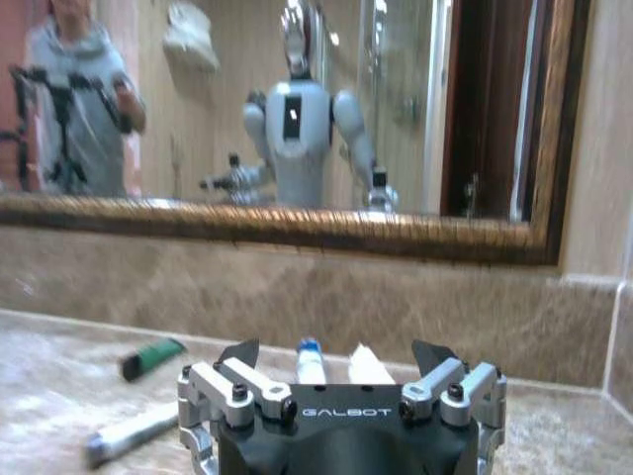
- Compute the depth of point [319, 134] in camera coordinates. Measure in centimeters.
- 132.7 cm.
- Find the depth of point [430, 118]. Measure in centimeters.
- 197.0 cm.
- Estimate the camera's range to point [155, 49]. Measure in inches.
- 86.2 in.
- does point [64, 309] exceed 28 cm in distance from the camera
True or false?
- True.
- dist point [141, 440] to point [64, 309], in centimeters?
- 39.6 cm.
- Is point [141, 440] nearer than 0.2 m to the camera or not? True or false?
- False.
